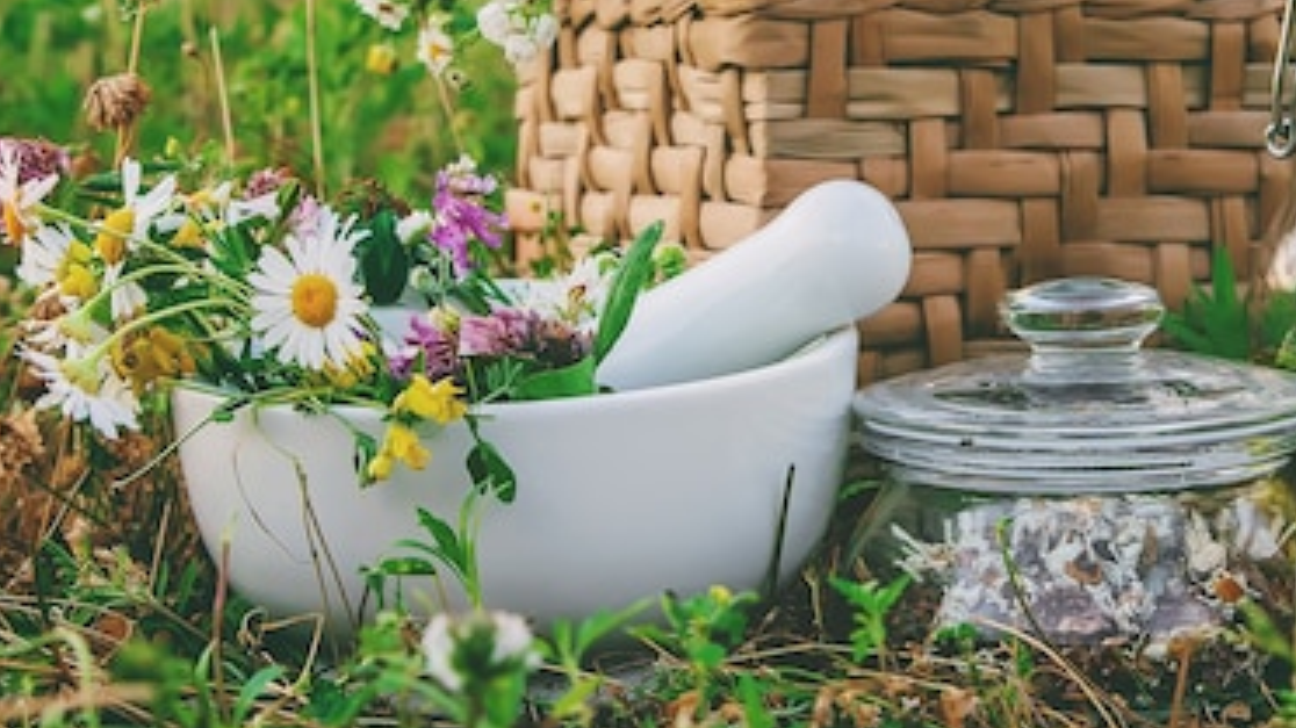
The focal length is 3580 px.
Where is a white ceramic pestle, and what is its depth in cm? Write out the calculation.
Pixel: (768, 290)
Opposite edges: (597, 377), (900, 221)
Size in the image = √((900 - 597)² + (377 - 221)²) = 341 px
Real size ≈ 8.0 cm
Depth = focal length × real size / size in the image = 3580 × 8.0 / 341 = 84.0 cm
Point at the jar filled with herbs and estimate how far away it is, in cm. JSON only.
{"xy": [1088, 485], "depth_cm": 79.5}
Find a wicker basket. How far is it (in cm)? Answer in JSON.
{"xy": [945, 102], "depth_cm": 91.0}
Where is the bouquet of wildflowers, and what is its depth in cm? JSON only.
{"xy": [287, 294], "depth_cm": 78.0}
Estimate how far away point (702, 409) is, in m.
0.792
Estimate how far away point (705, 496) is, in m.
0.796
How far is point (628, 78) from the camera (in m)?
0.973
